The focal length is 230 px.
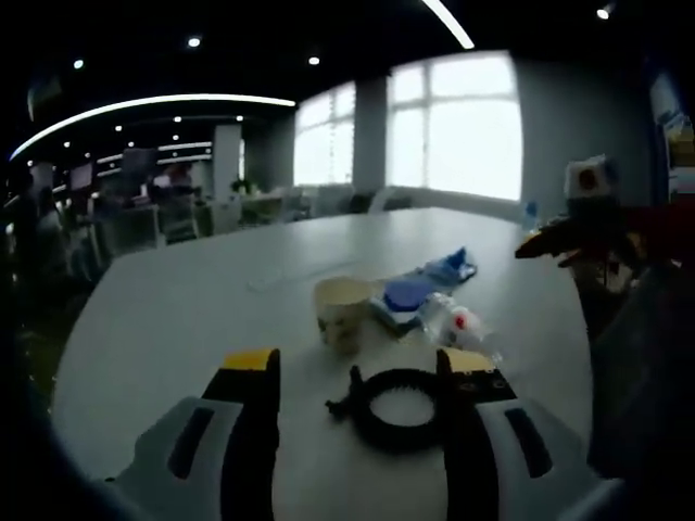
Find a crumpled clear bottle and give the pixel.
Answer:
(462, 326)

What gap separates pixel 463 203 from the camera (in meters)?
2.313

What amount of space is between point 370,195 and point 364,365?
9.054ft

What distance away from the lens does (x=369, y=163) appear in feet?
10.207

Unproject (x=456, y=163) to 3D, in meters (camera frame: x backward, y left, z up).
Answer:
(-2.282, -1.117, 1.031)

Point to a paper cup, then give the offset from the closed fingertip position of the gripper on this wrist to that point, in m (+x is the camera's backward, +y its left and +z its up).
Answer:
(342, 308), offset (-0.112, 0.013, -0.006)

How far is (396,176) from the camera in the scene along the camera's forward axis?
9.530 ft

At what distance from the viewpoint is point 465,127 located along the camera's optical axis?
2.077 metres

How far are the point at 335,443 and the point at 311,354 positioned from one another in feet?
0.420

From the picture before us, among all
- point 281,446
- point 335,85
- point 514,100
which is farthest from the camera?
point 335,85

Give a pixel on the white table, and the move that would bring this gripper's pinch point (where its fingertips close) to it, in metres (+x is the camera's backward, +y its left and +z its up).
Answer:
(174, 304), offset (-0.204, 0.345, -0.043)

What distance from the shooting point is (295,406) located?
0.185 m

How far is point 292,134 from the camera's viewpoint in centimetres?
433.8

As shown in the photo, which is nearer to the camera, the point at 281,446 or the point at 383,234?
the point at 281,446

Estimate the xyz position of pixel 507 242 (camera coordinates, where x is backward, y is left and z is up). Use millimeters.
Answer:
(-880, -677, 56)

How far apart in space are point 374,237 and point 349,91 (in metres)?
3.429

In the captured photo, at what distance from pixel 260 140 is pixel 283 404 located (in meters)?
6.652

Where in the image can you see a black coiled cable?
(395, 407)

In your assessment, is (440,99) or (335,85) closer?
(440,99)

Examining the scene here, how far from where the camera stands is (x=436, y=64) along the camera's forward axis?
2028 mm

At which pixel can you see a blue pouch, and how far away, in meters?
[407,294], 0.399 meters

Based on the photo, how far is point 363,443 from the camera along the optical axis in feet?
0.488
